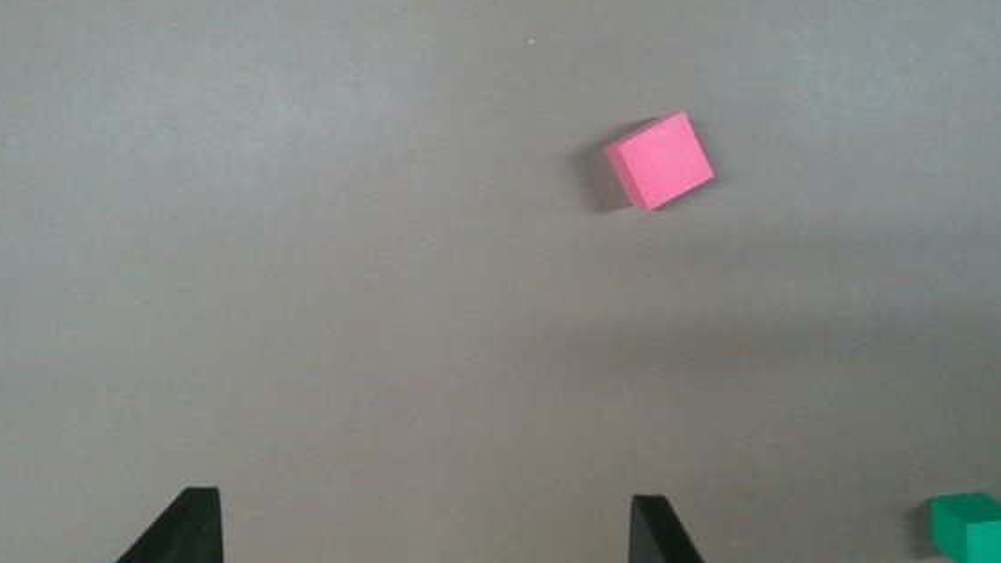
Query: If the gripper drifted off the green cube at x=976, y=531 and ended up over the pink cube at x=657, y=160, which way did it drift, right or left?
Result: left
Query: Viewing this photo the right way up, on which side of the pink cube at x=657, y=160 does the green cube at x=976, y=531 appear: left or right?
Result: right
